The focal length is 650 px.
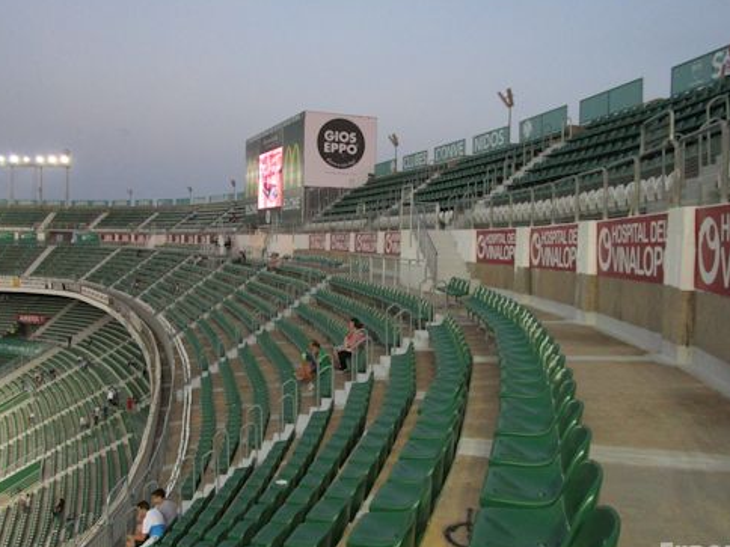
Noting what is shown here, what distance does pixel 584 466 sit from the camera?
2.29 meters

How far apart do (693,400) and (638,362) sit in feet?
5.19

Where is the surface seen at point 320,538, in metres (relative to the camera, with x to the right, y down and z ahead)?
(-0.22, 1.29, 3.23)

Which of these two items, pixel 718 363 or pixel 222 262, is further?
pixel 222 262

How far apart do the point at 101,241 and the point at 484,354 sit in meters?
42.9

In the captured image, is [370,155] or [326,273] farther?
[370,155]

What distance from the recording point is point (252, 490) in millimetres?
6346

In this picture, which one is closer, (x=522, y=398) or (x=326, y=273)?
(x=522, y=398)

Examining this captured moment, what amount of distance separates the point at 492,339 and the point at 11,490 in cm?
1550

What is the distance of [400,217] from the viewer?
18.4m

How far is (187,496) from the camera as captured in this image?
27.6ft

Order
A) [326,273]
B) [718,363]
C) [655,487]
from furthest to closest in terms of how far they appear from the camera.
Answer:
1. [326,273]
2. [718,363]
3. [655,487]

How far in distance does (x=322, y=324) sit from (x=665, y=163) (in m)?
7.49

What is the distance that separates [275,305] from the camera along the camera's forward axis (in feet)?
57.0

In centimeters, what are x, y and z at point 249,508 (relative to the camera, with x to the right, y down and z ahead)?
(-96, 196, 551)

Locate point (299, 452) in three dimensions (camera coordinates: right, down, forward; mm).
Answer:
(-642, 1750, 6437)

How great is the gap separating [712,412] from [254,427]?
563 centimetres

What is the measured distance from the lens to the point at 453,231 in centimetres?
1640

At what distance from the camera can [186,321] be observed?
800 inches

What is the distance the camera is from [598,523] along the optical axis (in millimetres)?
1828

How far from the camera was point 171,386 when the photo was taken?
1482cm

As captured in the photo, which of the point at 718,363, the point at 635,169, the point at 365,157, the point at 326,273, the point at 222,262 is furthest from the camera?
the point at 365,157

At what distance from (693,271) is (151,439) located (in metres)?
9.43
